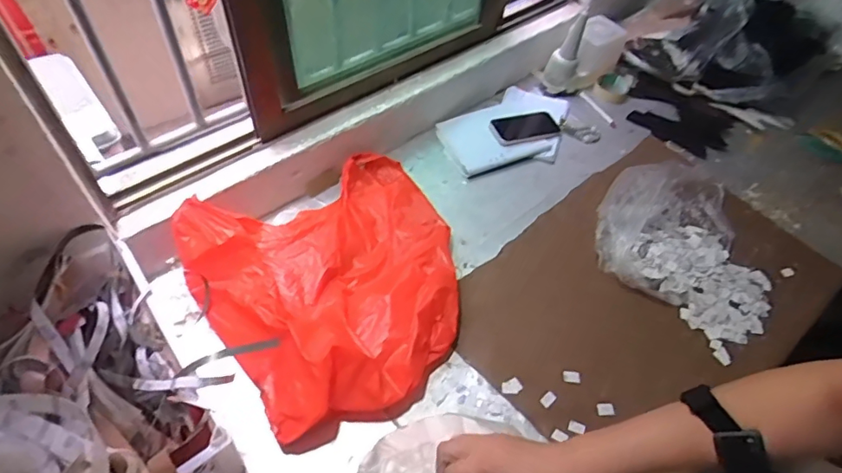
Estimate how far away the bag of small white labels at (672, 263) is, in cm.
96.9
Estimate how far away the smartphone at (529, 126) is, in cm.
116.5
